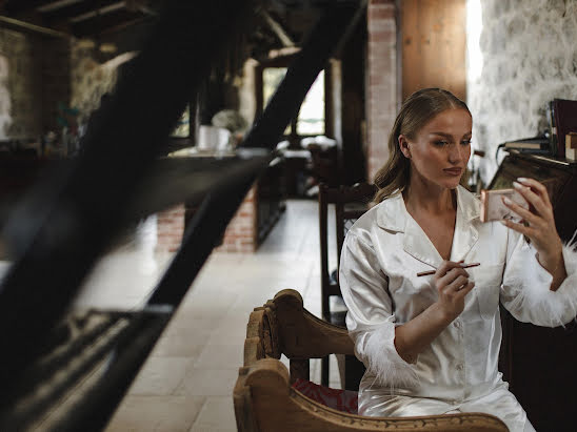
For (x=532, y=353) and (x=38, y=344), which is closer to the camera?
(x=38, y=344)

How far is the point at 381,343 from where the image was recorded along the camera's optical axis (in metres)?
1.30

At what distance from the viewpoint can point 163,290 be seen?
0.78m

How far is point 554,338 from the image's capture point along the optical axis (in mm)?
2037

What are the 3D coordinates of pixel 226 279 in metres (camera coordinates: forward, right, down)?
(5.30, -0.52, 0.54)

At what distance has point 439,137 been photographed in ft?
4.67

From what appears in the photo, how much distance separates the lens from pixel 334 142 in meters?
11.6

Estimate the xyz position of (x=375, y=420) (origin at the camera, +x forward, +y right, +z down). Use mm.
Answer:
(1007, 140, 332)

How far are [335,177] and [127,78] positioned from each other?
10.3 meters

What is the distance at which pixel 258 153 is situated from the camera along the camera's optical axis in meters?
0.75

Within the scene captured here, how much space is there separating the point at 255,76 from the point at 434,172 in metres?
10.9

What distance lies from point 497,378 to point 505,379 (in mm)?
736

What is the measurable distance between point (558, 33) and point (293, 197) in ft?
28.7

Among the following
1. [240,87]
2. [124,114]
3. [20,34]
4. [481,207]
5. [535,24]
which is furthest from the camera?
[240,87]

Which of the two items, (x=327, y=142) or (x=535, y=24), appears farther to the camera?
(x=327, y=142)

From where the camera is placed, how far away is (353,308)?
4.55ft

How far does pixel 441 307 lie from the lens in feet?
4.04

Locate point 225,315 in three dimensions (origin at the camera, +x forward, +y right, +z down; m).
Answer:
(4.28, -0.43, 0.69)

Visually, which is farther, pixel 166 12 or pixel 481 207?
pixel 481 207

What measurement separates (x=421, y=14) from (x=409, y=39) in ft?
0.65

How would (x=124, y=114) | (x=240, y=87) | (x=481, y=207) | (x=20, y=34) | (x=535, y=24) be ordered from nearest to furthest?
(x=124, y=114) → (x=481, y=207) → (x=535, y=24) → (x=20, y=34) → (x=240, y=87)

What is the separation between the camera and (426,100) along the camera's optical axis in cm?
146

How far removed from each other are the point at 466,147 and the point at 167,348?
264 centimetres
